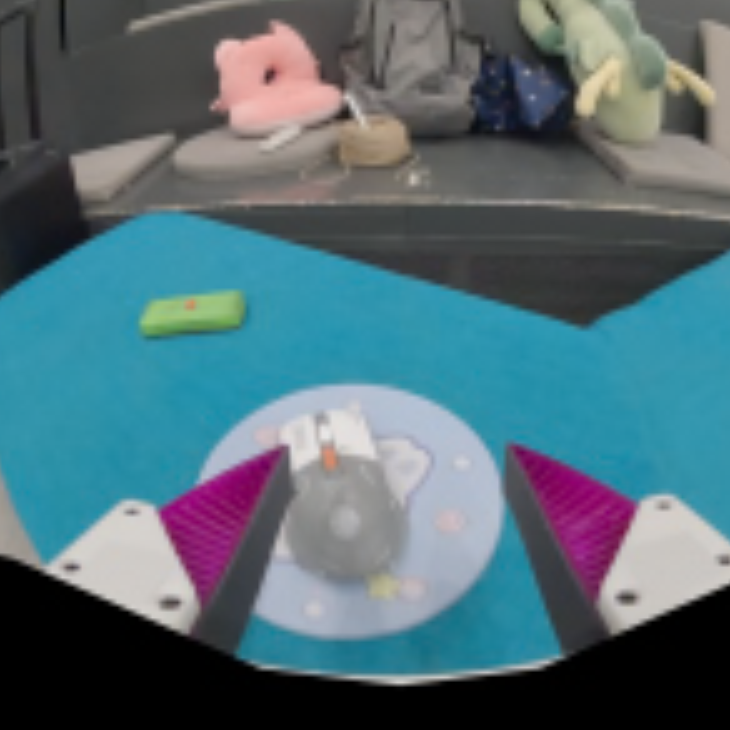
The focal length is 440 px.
the spot at (702, 367) depth from viewpoint ... 13 in
the spot at (457, 207) depth from viewpoint ... 26 in
the spot at (142, 102) depth from viewpoint ... 42 in
the spot at (347, 217) depth from viewpoint ... 27 in
the spot at (527, 132) depth from viewpoint ... 39 in
the spot at (702, 342) depth from viewpoint ... 14 in
